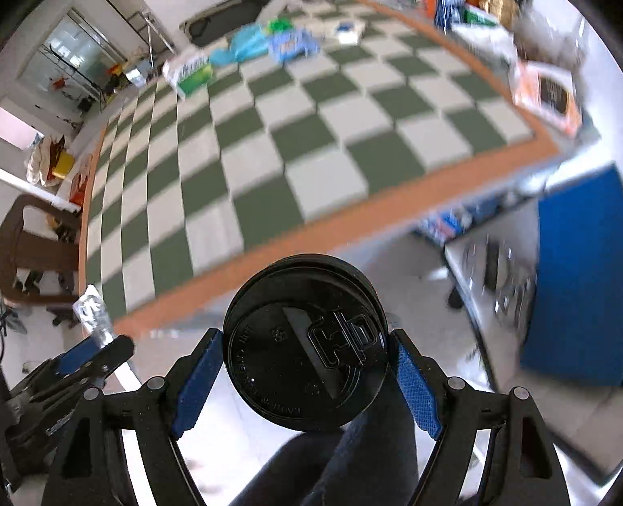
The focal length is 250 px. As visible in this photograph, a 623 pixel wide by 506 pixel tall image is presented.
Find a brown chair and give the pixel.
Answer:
[32,250]

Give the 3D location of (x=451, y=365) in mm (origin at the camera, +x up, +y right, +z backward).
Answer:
(-432, 554, -794)

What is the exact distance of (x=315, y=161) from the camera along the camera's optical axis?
280 millimetres

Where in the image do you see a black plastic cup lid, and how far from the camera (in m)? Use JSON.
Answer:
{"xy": [307, 347], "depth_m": 0.106}

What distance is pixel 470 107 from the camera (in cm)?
25.7

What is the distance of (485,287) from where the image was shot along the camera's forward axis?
0.453m

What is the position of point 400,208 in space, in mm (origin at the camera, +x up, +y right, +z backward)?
(46, 92, -244)

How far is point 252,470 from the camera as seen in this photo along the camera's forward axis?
2.677 feet

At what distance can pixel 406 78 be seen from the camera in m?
0.290

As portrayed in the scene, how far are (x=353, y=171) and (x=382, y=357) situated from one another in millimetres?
214

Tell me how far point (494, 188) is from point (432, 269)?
2.408ft

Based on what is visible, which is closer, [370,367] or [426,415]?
[426,415]

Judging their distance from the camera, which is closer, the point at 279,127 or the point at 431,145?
the point at 431,145

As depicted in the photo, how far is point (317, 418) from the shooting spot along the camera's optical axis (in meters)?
0.101

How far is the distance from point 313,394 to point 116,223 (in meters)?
0.448

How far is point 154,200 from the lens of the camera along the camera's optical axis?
331 millimetres

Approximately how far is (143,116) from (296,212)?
1.683 feet

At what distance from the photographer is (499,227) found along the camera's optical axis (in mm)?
480

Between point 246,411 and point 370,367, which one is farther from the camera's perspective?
point 246,411
